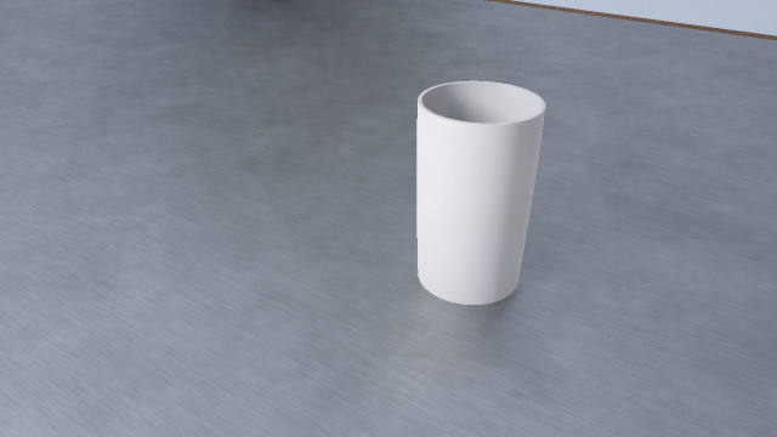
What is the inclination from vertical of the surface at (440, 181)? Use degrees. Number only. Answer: 1
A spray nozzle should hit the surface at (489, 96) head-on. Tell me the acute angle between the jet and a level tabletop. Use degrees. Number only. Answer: 0
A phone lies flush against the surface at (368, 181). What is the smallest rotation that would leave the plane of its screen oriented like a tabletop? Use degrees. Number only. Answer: 0
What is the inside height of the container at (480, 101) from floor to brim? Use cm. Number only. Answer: 10
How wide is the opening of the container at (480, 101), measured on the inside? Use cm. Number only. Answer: 6
